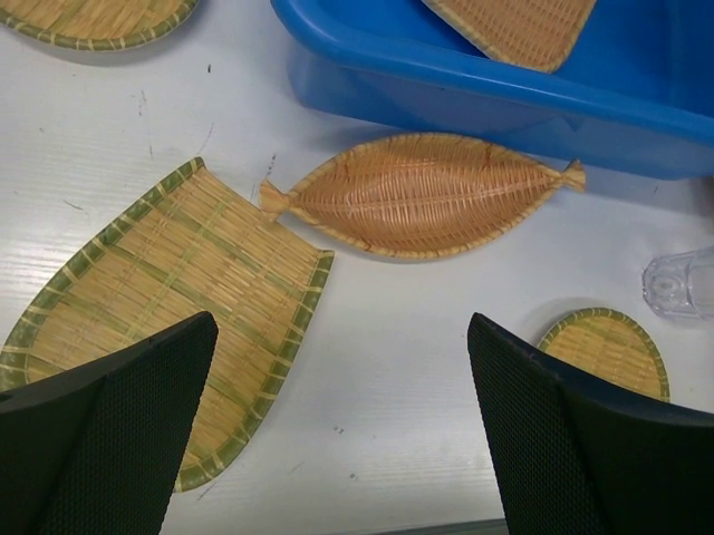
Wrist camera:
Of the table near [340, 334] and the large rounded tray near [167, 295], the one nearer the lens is the large rounded tray.
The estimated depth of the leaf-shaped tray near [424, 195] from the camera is thirty-nine centimetres.
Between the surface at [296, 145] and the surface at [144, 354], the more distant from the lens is the surface at [296, 145].
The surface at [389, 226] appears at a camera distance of thirty-eight centimetres.
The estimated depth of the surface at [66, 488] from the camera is seven centimetres.
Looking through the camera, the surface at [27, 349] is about twenty-seven centimetres away.
